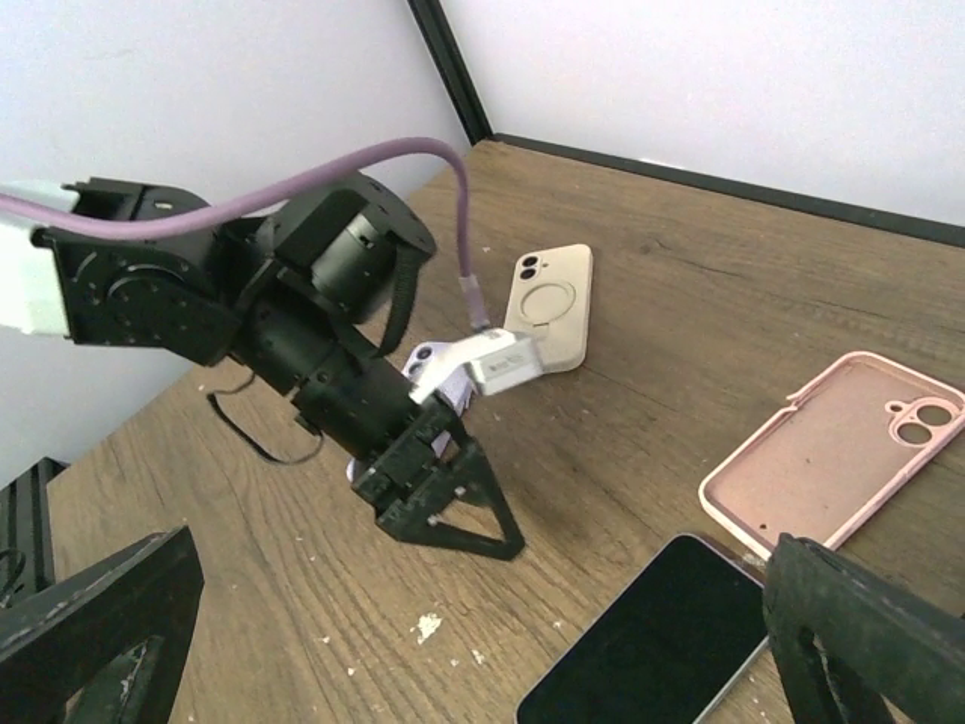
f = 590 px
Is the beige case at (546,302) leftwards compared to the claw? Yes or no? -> No.
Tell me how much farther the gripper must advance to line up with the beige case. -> 17.0in.
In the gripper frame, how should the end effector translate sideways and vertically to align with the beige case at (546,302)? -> Right: 2.1in, down: 4.1in.
